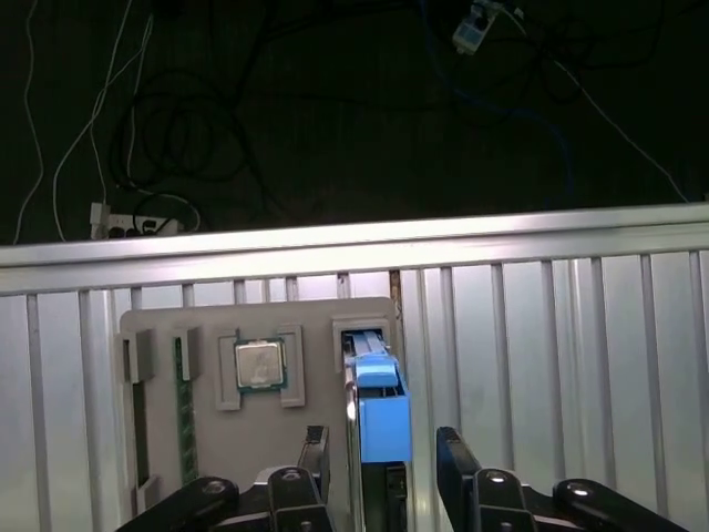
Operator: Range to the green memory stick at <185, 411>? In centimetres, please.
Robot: 31.1
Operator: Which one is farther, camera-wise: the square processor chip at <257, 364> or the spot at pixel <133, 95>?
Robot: spot at pixel <133, 95>
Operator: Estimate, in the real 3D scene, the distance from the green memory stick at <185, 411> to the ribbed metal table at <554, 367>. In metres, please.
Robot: 0.280
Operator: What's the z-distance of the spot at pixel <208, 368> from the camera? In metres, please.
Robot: 0.325
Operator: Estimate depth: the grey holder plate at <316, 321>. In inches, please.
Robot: 13.0
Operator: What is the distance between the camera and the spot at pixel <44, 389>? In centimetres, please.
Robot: 33.1
